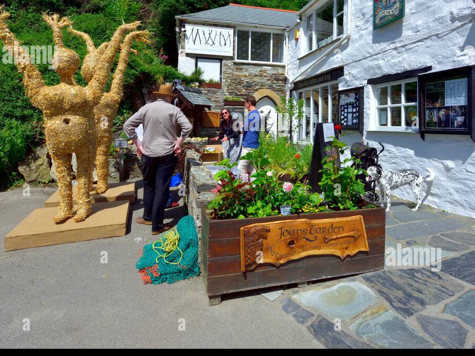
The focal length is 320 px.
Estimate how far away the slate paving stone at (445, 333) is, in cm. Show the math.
Edge pixels: (418, 322), (468, 332)
Actual span ≈ 39.5 cm
Apparent span = √((468 − 418)² + (332 − 322)²) = 51 px
Depth = focal length × actual span / apparent span = 320 × 39.5 / 51 = 247.8 cm
